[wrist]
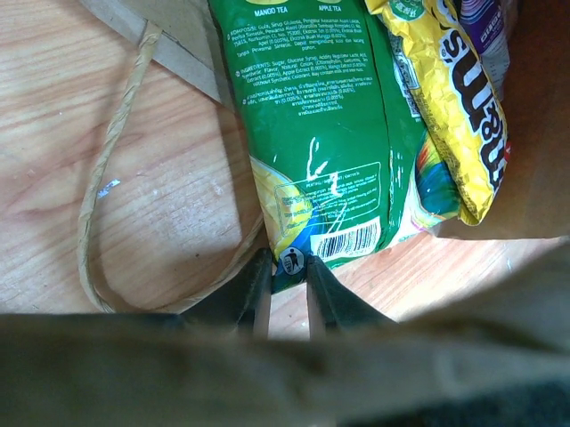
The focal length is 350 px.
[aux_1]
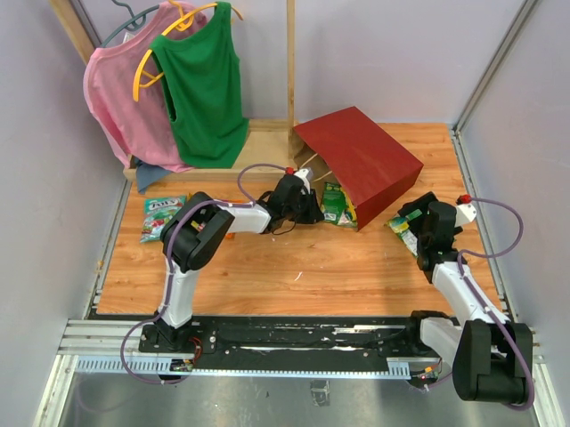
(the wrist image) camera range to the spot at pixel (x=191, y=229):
137 millimeters.
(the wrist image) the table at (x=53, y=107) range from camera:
111 millimeters.
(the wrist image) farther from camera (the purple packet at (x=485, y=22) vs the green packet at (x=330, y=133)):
The purple packet.
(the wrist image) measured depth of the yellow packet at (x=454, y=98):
147 millimeters.
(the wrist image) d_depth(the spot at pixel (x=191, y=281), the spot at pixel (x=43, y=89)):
29 millimeters.
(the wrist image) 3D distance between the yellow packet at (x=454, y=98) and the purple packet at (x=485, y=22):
41 millimeters.
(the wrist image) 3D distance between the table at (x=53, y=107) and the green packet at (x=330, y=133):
94 millimeters.
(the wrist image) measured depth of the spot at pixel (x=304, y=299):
168 millimeters.
